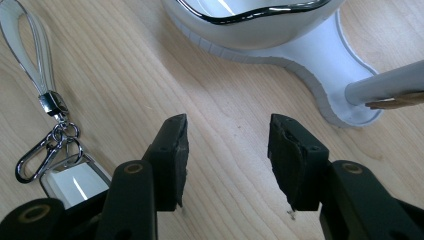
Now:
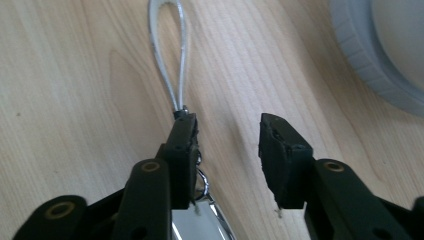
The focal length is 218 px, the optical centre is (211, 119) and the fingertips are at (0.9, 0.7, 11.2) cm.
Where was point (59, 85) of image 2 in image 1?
out of view
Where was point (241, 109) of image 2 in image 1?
[105, 86]
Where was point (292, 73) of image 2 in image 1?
[141, 50]
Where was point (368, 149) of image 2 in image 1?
[213, 95]
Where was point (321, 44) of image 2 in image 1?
[159, 24]
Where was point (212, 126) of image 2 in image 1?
[84, 104]
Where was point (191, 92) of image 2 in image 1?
[61, 81]
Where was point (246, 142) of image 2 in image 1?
[115, 111]
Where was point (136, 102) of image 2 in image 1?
[13, 98]
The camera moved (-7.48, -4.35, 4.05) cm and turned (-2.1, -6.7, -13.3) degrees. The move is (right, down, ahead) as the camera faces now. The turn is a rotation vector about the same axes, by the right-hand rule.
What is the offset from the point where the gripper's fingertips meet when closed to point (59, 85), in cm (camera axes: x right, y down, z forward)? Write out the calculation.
In image 1: out of view, so can't triangulate
Estimated depth ≈ 13.9 cm
Right of the camera = (x - centre x) · depth / focal length = (59 - 211) · 13.9 / 218 = -9.7 cm
Down from the camera = (y - centre y) · depth / focal length = (85 - 119) · 13.9 / 218 = -2.2 cm
Offset = (right, down, depth) - fingertips = (-9.7, -2.2, 13.9) - (0.9, 0.7, 11.2) = (-10.6, -2.9, 2.7) cm
Would closing now pinch that exact spot? no
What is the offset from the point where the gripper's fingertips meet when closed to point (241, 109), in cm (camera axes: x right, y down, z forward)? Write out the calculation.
In image 1: (105, 86)
Lens distortion: small
Corrected for the turn = (105, 86) rotated by (2.1, 6.7, 13.3) degrees = (145, 60)
Disparity in x = 145 - 241 = -96 px
Pixels from centre = 145 - 211 = -66 px
Depth = (focal length · move right - pixels from centre · move ahead) / disparity = (218 · (-7.48) - (-66) · 4.05) / (-96) = (-1630.64 - (-267.3)) / (-96) = -1363.34 / (-96) = 14.2 cm
Right of the camera = (x - centre x) · depth / focal length = (241 - 211) · 14.2 / 218 = 2.0 cm
Down from the camera = (y - centre y) · depth / focal length = (109 - 119) · 14.2 / 218 = -0.7 cm
Offset = (right, down, depth) - fingertips = (2.0, -0.7, 14.2) - (0.9, 0.7, 11.2) = (1.1, -1.4, 3.0) cm
Would closing now pinch that exact spot? no
